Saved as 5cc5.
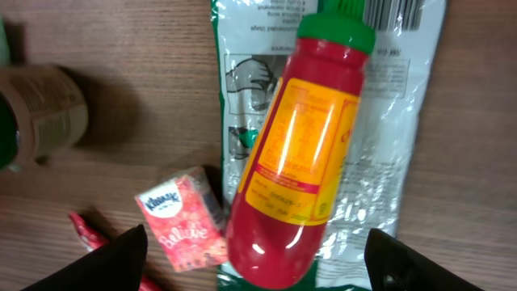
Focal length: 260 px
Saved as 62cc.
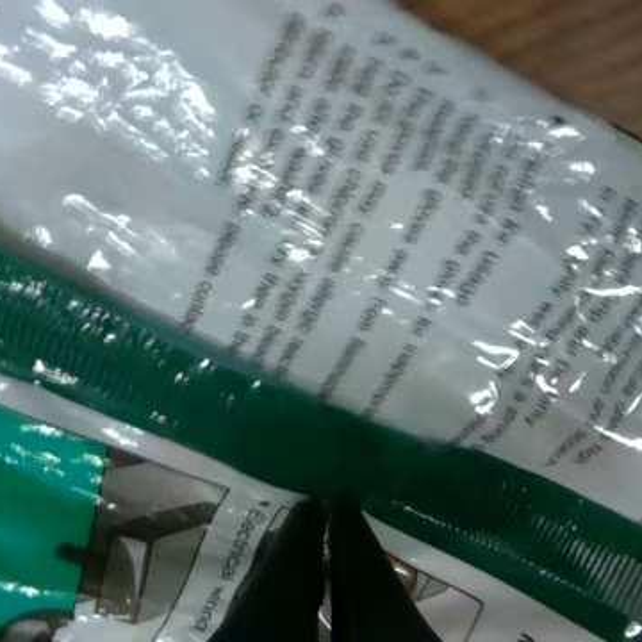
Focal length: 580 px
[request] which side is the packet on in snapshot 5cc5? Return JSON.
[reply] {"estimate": "left"}
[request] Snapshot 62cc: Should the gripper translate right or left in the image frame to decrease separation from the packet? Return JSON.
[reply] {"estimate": "right"}
